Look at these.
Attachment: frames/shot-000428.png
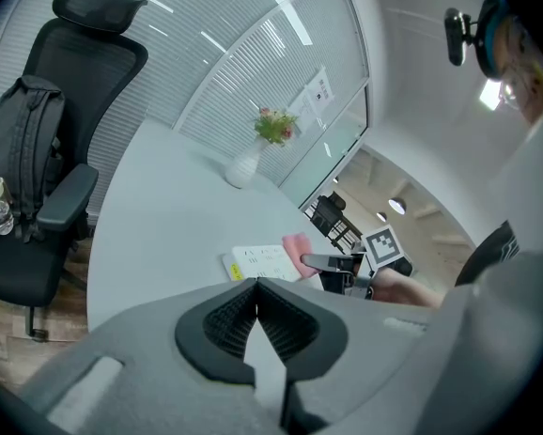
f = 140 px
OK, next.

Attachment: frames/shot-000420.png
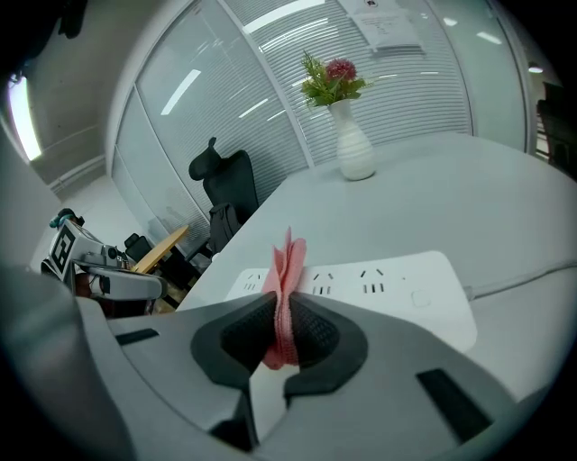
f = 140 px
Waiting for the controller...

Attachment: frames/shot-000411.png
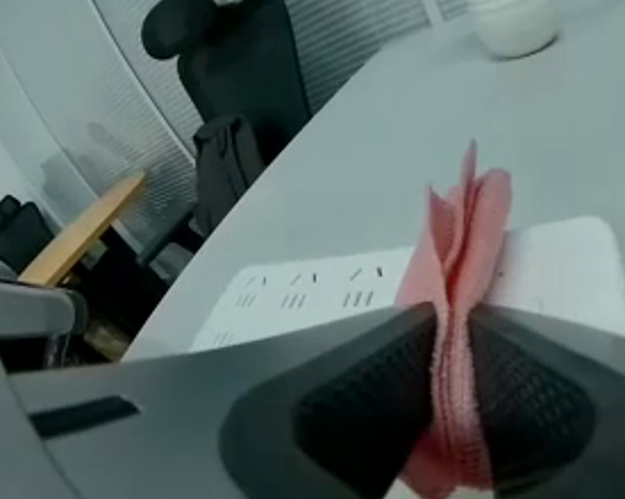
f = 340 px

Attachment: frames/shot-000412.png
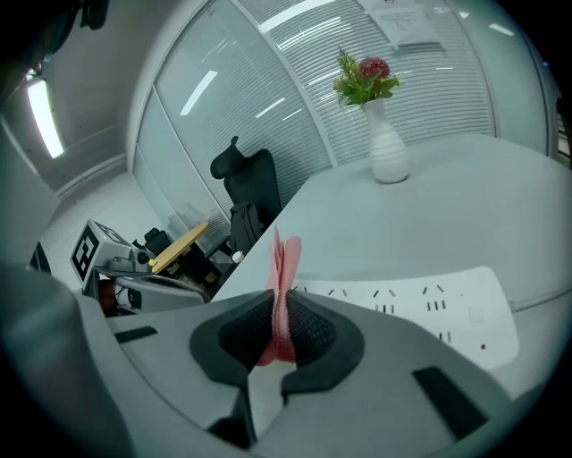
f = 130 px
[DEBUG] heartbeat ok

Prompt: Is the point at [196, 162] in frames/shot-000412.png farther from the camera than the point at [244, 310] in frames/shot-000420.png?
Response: Yes

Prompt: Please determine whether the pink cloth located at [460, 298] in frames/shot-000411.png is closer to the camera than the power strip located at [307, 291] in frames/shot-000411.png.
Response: Yes

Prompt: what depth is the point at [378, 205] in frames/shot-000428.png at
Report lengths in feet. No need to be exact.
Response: 14 feet

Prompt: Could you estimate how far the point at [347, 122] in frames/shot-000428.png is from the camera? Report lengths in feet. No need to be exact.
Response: 5 feet

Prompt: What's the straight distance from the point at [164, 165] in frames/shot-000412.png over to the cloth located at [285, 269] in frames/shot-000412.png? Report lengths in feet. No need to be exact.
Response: 7 feet

